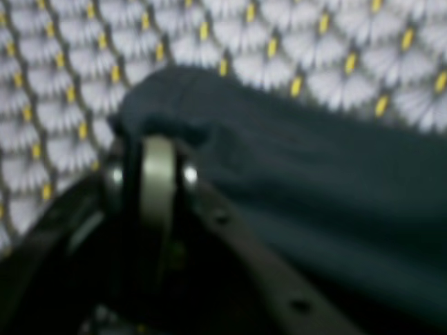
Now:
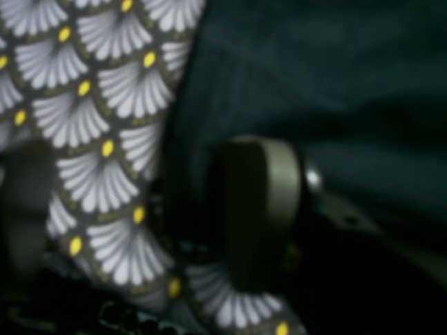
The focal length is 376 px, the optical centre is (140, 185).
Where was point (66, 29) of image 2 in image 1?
[48, 188]
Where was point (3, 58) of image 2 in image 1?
out of view
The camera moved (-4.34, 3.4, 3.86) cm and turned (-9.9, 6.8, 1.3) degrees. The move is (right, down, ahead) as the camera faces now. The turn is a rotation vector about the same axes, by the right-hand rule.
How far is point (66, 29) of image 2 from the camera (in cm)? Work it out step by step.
Match in image 1: (48, 188)
Lens distortion: small
Without the rotation = (48, 188) rotated by (9.9, -6.8, -1.3) degrees = (-3, 124)
Parallax in y = 124 - 29 = 95 px
Pixels from centre = 124 - 185 = -61 px
Depth = (focal length * move down - pixels from centre * move ahead) / parallax = (376 * 3.4 - (-61) * 3.86) / 95 = (1278.4 - (-235.46)) / 95 = 1513.86 / 95 = 15.9 cm
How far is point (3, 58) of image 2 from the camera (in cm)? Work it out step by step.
Match in image 1: out of view, so can't triangulate
Depth: about 15.7 cm
